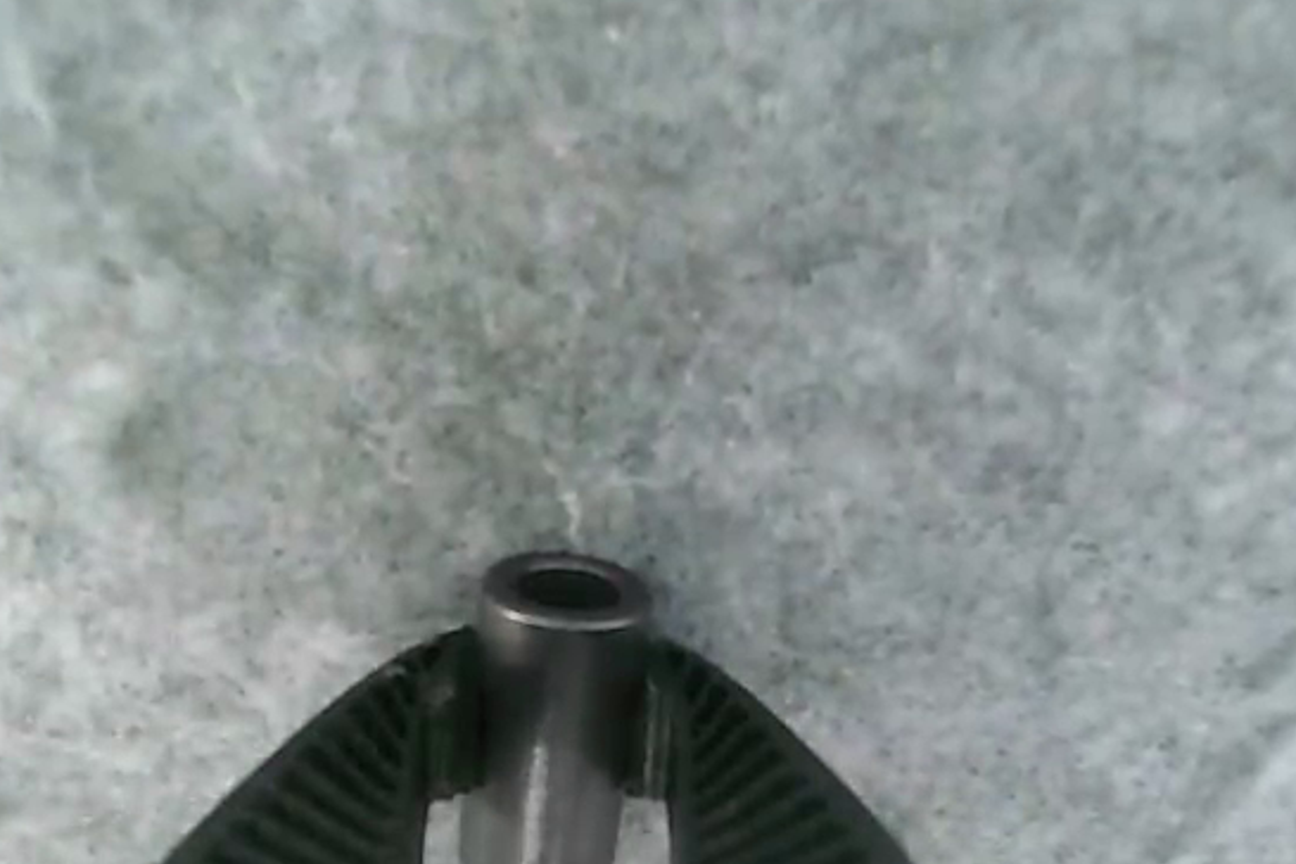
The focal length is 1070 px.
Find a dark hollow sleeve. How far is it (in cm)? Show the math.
Location: (554, 765)
Endpoints: (484, 723), (650, 736)
Span in pixels = √((650 − 484)² + (736 − 723)²) = 167 px
True span ≈ 1.8 cm
Depth = focal length × true span ÷ span in pixels = 1070 × 1.8 ÷ 167 = 11.5 cm
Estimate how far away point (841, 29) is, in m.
0.105
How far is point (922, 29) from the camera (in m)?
0.105
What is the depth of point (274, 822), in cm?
9.3
